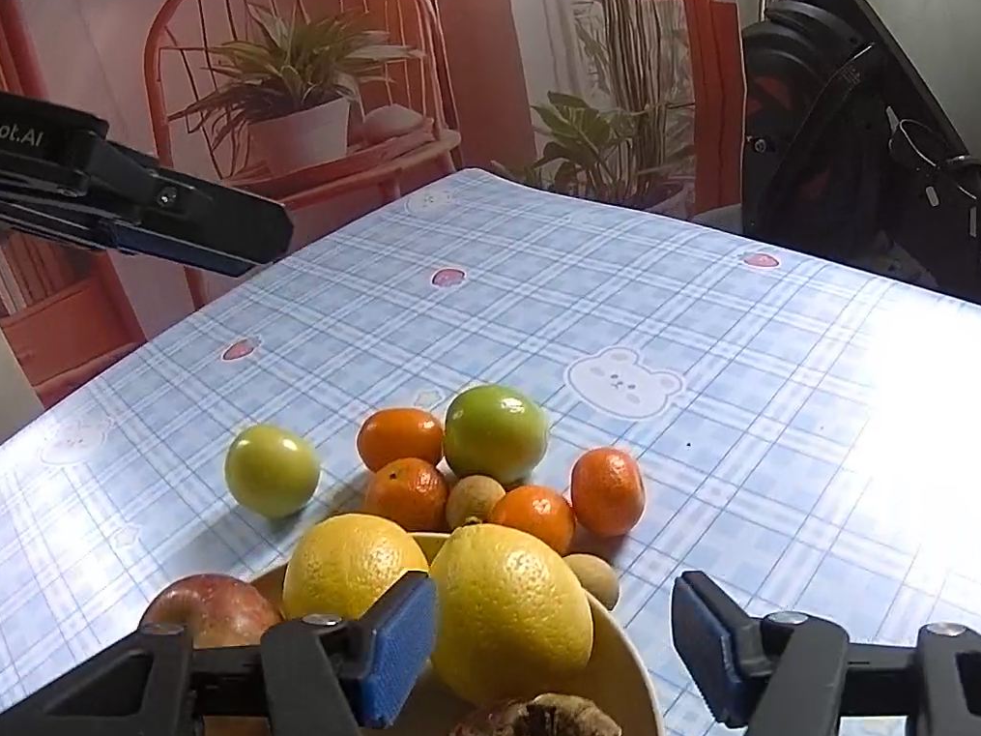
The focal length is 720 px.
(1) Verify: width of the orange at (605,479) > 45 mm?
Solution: no
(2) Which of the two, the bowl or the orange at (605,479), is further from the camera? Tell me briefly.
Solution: It's the orange.
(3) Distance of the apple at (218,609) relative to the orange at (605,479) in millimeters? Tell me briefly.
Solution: approx 161 mm
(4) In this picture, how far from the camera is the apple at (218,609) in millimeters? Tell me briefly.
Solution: Estimated at 225 mm.
